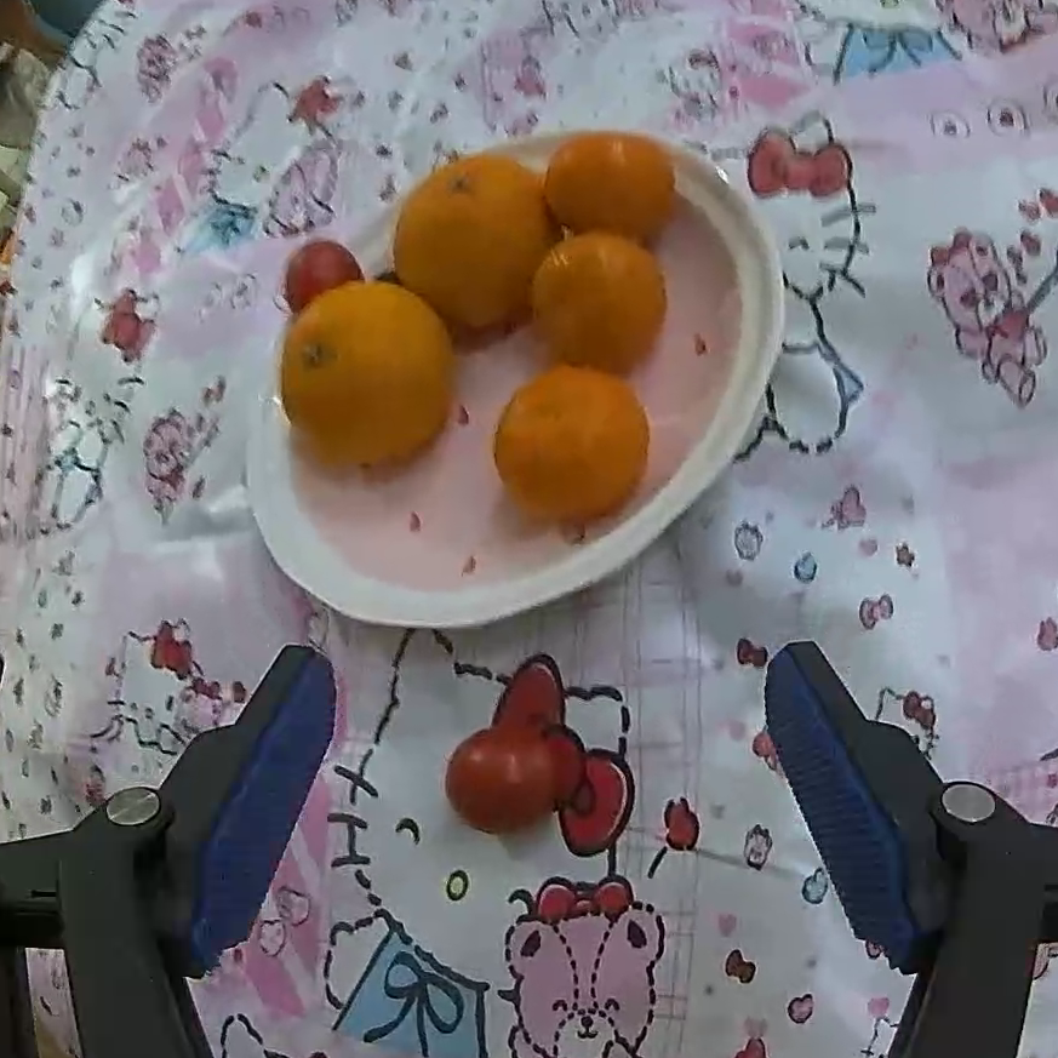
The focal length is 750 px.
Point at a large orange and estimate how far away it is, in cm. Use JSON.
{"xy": [367, 361], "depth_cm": 22.9}
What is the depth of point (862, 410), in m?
0.199
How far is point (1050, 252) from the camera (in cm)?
17.7
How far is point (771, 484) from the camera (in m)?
0.204
